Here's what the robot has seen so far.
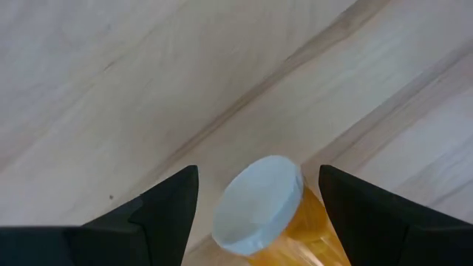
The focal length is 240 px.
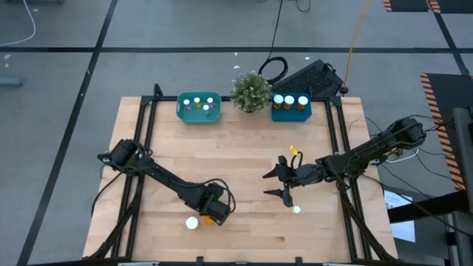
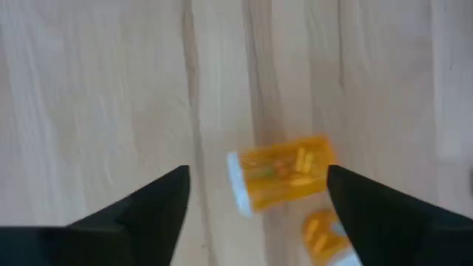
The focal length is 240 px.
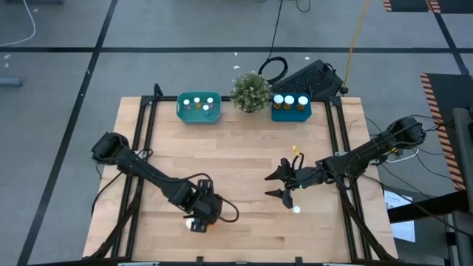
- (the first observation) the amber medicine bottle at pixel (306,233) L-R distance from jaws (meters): right 0.020
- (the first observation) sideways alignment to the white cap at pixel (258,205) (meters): left 0.002
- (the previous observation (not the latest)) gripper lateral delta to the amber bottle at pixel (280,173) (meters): right 0.020
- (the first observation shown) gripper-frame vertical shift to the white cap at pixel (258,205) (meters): down 0.006
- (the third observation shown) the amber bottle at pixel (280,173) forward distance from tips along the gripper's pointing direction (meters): 0.057
